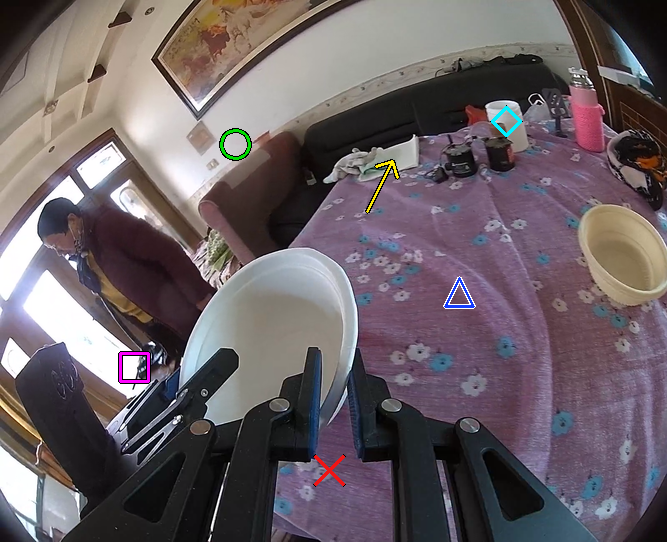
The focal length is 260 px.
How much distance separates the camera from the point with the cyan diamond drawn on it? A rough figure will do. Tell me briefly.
I'd estimate 35 centimeters.
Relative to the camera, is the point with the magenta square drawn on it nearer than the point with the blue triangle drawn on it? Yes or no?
no
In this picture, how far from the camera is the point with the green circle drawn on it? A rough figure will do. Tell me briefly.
Roughly 203 centimeters.
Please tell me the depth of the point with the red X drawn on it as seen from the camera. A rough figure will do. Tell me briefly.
That's 21 centimeters.
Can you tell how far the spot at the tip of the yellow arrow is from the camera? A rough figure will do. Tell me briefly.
63 centimeters, roughly.
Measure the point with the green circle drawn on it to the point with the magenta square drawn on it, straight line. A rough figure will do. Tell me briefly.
Roughly 267 centimeters in a straight line.
